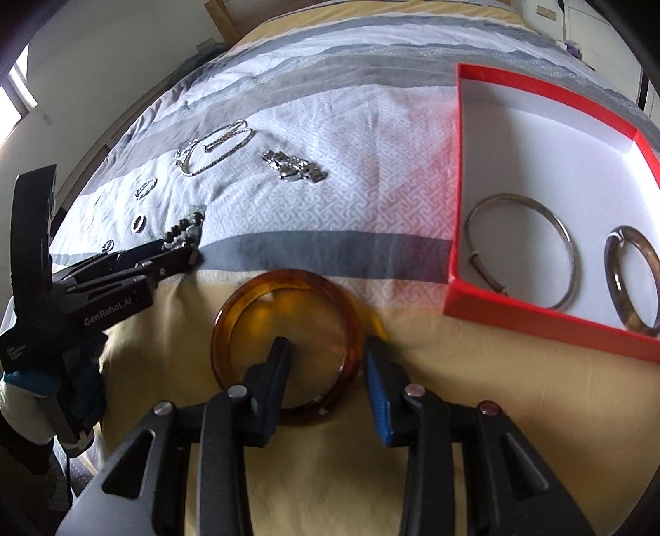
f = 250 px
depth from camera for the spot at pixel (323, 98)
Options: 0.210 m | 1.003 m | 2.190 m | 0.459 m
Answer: 0.210 m
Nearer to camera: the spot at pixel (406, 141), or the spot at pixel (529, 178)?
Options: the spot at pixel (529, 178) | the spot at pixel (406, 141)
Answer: the spot at pixel (529, 178)
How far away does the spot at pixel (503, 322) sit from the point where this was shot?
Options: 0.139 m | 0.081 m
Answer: 0.081 m
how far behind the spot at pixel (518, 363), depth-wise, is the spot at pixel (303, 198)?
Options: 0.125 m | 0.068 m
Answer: 0.068 m
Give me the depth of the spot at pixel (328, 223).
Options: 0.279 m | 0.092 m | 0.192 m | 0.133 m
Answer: 0.133 m
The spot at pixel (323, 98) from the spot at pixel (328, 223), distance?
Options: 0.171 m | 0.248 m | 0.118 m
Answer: 0.171 m
